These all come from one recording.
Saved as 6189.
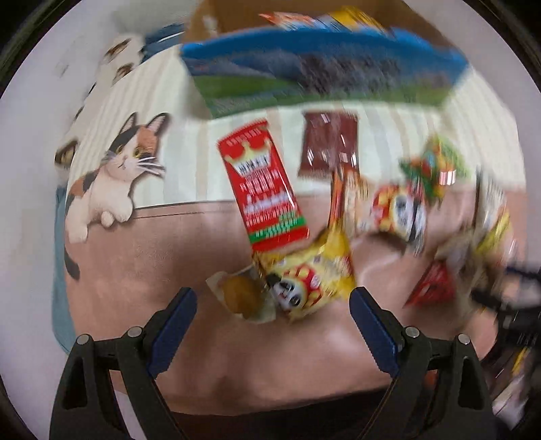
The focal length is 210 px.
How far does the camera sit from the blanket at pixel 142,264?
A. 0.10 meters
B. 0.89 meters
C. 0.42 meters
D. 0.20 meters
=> D
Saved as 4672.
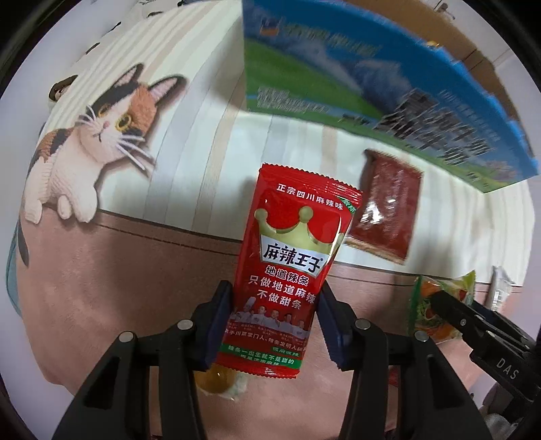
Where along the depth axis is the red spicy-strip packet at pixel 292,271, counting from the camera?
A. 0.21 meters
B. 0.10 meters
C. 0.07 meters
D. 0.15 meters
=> B
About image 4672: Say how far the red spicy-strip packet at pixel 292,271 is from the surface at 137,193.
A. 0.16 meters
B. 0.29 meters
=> A
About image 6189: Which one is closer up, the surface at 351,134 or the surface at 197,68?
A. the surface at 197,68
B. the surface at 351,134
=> A
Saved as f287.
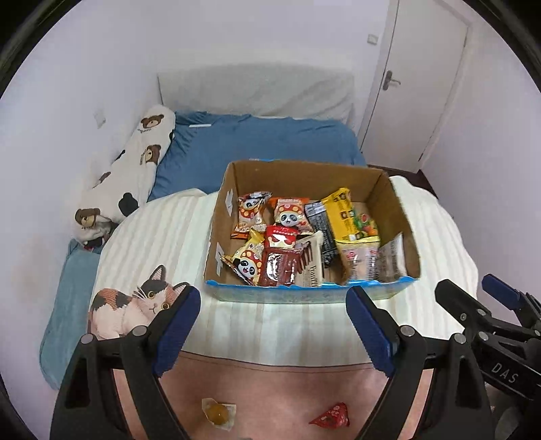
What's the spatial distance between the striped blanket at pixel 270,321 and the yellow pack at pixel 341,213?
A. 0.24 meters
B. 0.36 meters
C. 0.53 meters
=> A
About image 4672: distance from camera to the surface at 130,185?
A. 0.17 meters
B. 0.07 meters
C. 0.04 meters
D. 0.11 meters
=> A
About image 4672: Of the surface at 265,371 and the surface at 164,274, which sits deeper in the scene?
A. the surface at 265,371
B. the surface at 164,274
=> B
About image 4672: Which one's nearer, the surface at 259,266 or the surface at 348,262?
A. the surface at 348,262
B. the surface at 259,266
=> B
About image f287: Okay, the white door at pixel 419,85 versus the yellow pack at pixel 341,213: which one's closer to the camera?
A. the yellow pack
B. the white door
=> A
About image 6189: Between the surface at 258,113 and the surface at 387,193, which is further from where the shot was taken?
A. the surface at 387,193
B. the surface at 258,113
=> B
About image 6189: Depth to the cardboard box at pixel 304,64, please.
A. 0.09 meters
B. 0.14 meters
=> B
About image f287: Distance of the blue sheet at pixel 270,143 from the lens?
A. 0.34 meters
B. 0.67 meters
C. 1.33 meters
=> C
